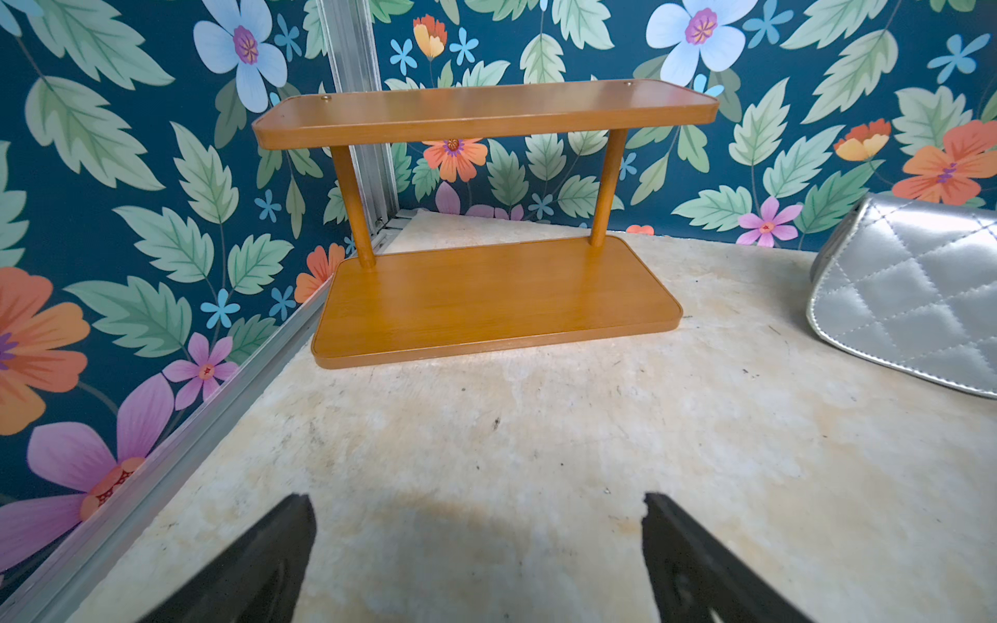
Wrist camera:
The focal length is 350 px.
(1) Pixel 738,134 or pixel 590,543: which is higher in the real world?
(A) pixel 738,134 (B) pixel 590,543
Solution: (A) pixel 738,134
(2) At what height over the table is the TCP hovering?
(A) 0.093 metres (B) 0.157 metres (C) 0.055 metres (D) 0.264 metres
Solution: (A) 0.093 metres
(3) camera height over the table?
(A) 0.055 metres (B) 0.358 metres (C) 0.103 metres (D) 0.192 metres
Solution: (D) 0.192 metres
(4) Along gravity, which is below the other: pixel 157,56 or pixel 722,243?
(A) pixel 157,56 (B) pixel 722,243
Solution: (B) pixel 722,243
